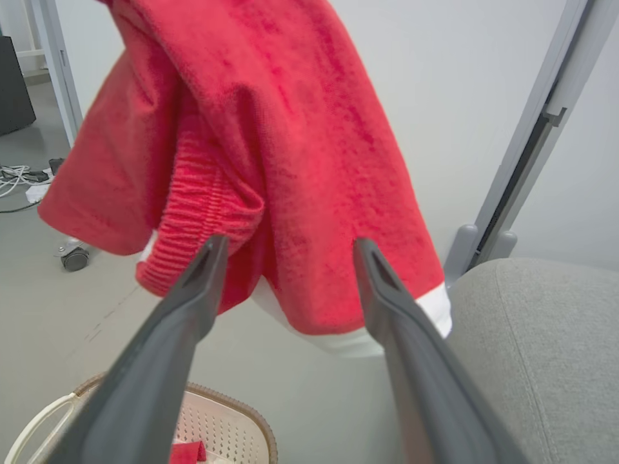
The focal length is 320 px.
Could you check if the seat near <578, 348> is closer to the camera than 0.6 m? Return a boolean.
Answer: true
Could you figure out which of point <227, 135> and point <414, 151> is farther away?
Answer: point <414, 151>
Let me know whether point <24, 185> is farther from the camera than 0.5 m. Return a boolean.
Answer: true
